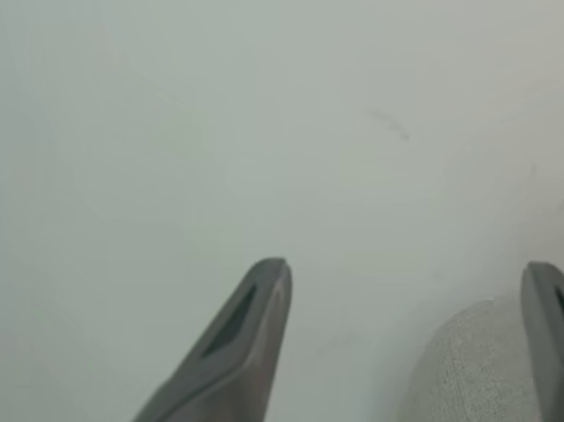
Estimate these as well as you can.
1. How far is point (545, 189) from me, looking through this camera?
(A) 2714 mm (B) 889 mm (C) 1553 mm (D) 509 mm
D
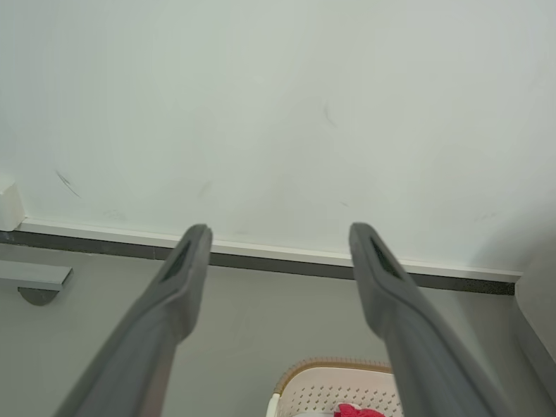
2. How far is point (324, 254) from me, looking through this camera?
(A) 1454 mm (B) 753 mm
B
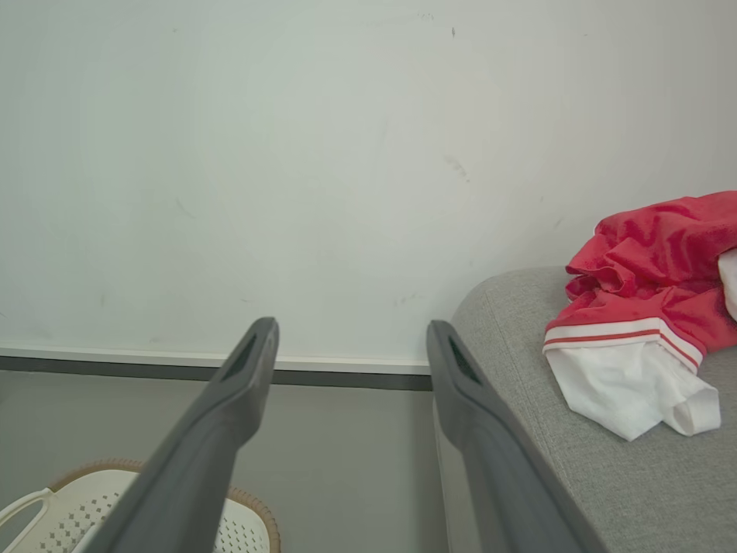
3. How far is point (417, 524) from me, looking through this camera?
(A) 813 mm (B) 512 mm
B
